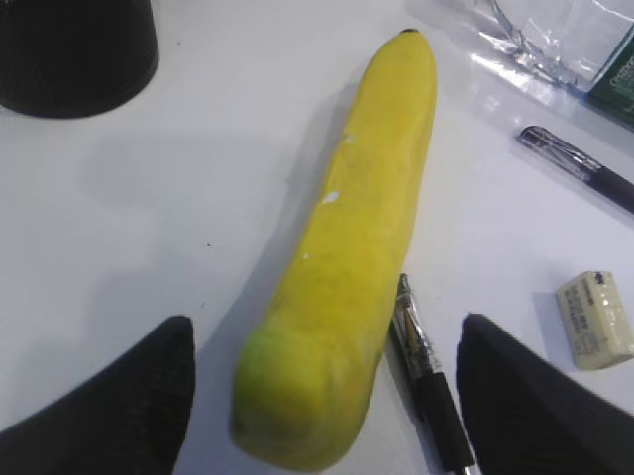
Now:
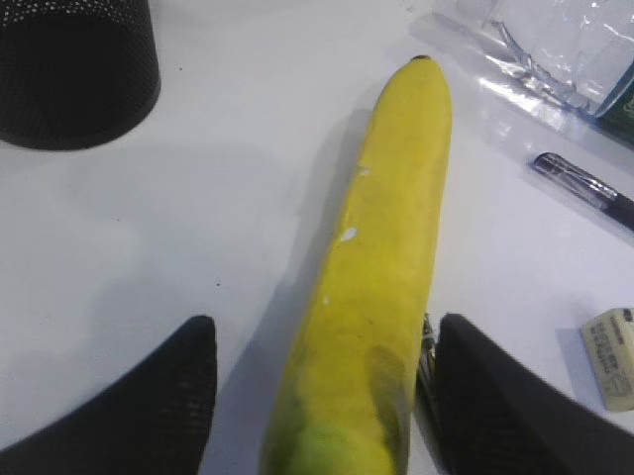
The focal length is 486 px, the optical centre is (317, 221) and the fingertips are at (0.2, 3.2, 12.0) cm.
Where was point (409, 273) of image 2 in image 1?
[387, 232]
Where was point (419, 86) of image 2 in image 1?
[406, 57]
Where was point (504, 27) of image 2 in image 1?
[496, 3]
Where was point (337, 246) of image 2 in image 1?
[319, 208]
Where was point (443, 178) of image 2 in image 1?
[426, 145]
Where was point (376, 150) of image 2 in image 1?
[361, 119]
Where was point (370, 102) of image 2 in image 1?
[360, 75]
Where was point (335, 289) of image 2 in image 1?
[315, 246]
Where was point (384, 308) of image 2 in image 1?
[360, 263]
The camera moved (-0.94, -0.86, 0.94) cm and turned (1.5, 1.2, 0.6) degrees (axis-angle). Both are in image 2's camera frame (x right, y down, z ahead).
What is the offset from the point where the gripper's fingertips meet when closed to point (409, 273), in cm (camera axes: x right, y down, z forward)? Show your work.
Same point in image 1: (387, 232)
Lens distortion: small
With the camera's turn undone = (387, 232) rotated by (-1.5, -1.2, -0.6) degrees = (377, 244)
Parallax in x = 377 - 409 = -32 px
Pixels from centre = 377 - 317 = 60 px
Depth = (focal length * move right - pixels from centre * move ahead) / parallax = (486 * (-0.94) - 60 * 0.94) / (-32) = (-456.84 - 56.4) / (-32) = -513.24 / (-32) = 16.0 cm
Right of the camera = (x - centre x) * depth / focal length = (409 - 317) * 16.0 / 486 = 3.0 cm
Down from the camera = (y - centre y) * depth / focal length = (273 - 221) * 16.0 / 486 = 1.7 cm
Offset = (right, down, depth) - fingertips = (3.0, 1.7, 16.0) - (0.2, 3.2, 12.0) = (2.8, -1.5, 4.0) cm
Between the fingers? no
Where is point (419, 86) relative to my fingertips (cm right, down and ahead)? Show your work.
Same point in image 1: (406, 57)
Lens distortion: small
With the camera's turn undone = (406, 57) rotated by (-1.5, -1.2, -0.6) degrees = (393, 71)
Parallax in x = 393 - 419 = -26 px
Pixels from centre = 393 - 317 = 76 px
Depth = (focal length * move right - pixels from centre * move ahead) / parallax = (486 * (-0.94) - 76 * 0.94) / (-26) = (-456.84 - 71.44) / (-26) = -528.28 / (-26) = 20.3 cm
Right of the camera = (x - centre x) * depth / focal length = (419 - 317) * 20.3 / 486 = 4.3 cm
Down from the camera = (y - centre y) * depth / focal length = (86 - 221) * 20.3 / 486 = -5.6 cm
Offset = (right, down, depth) - fingertips = (4.3, -5.6, 20.3) - (0.2, 3.2, 12.0) = (4.1, -8.8, 8.3) cm
Between the fingers? no
